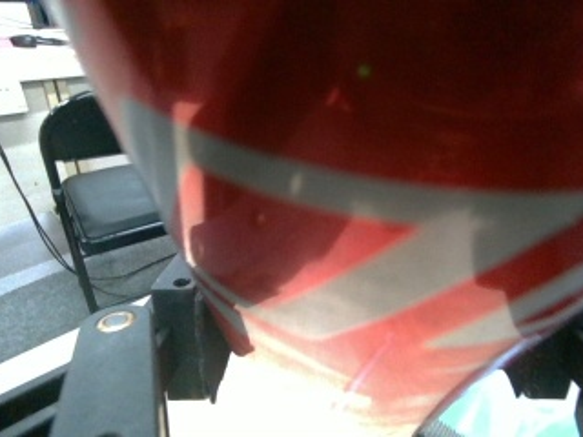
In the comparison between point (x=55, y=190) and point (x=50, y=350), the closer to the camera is point (x=50, y=350).
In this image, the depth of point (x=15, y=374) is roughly thirty-seven centimetres.
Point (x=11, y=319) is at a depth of one hundred twenty-eight centimetres.
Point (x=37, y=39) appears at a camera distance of one hundred twenty-four centimetres.
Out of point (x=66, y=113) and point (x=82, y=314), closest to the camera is point (x=66, y=113).
